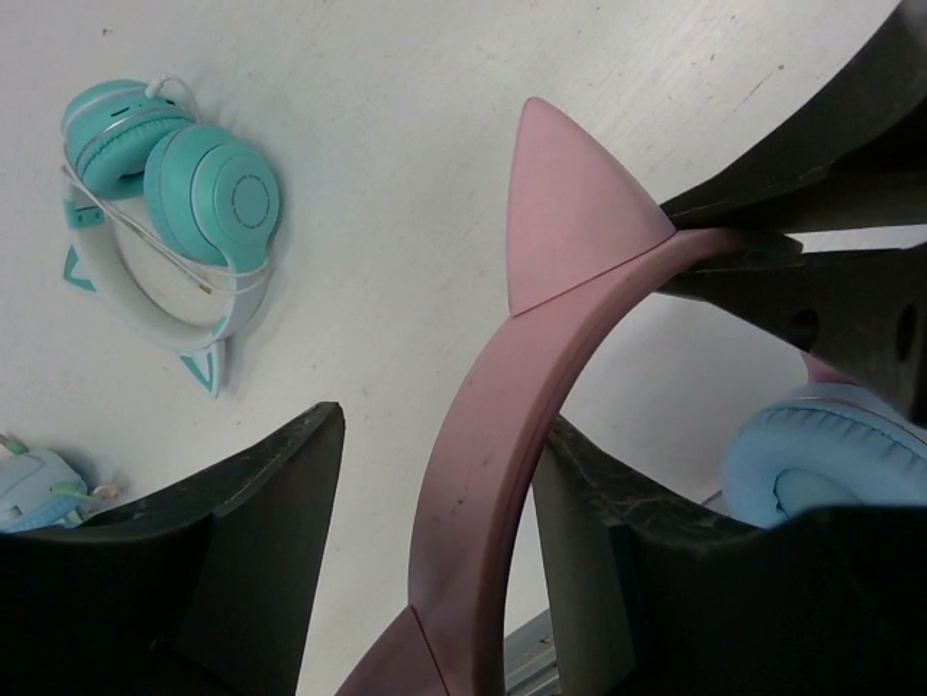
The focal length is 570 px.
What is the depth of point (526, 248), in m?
0.13
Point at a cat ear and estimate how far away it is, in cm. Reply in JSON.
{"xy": [581, 216], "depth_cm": 12.7}
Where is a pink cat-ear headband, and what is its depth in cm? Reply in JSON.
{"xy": [594, 245], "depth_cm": 12.5}
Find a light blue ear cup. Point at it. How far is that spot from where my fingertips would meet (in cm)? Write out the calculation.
Where the fingertips would meet: pixel (432, 417), depth ≈ 14.9 cm
Light blue ear cup: pixel (110, 123), depth ≈ 34.5 cm
Forward = object depth - fingertip depth = 34.5 - 14.9 = 19.6 cm
Right of the fingertips ≈ -20.4 cm
Down from the fingertips ≈ -15.7 cm
Distance = sqrt(forward^2 + right^2 + down^2) = sqrt(19.6^2 + (-20.4)^2 + (-15.7)^2) = 32.4 cm
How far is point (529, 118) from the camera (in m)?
0.13
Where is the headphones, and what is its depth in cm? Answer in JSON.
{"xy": [133, 144], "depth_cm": 35.0}
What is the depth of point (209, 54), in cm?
39.2
